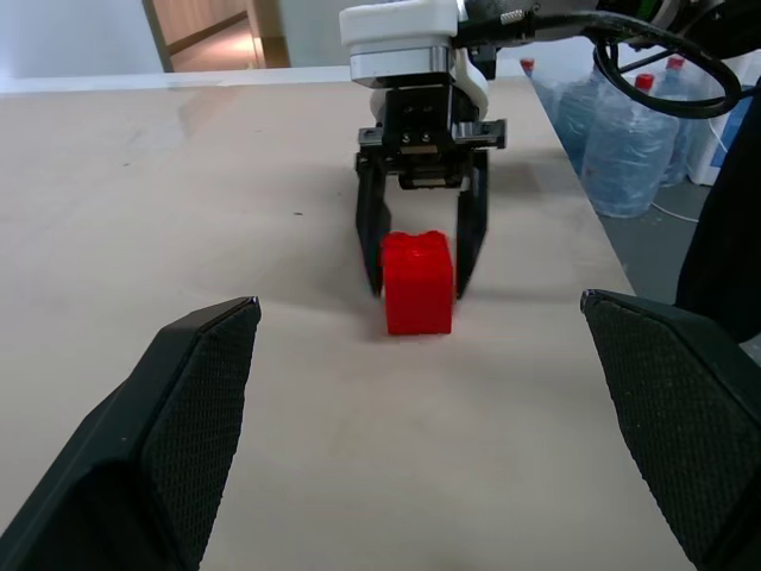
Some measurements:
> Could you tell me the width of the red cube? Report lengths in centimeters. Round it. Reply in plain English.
The breadth of the red cube is about 3 centimeters.
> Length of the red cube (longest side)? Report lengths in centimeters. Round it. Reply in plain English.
The actual length of the red cube is close to 5 centimeters.
